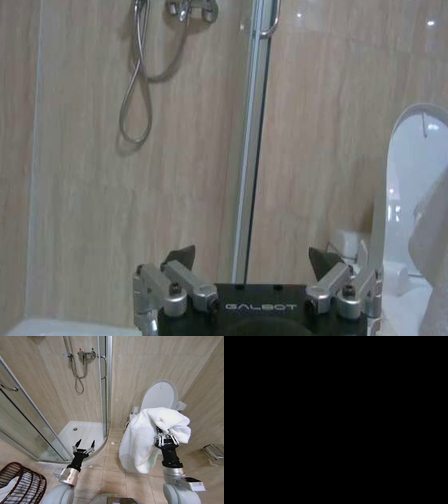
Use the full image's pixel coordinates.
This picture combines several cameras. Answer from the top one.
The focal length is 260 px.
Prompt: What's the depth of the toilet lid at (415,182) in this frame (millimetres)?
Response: Approx. 853 millimetres.

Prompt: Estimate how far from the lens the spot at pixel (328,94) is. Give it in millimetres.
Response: Approx. 1099 millimetres.

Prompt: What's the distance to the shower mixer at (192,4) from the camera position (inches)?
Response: Approx. 40.1 inches.

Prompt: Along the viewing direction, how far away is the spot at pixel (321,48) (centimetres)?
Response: Approx. 109.1 centimetres.

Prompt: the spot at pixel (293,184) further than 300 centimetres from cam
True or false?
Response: False.

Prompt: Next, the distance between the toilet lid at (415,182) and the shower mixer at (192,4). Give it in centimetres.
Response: Approx. 95.2 centimetres.

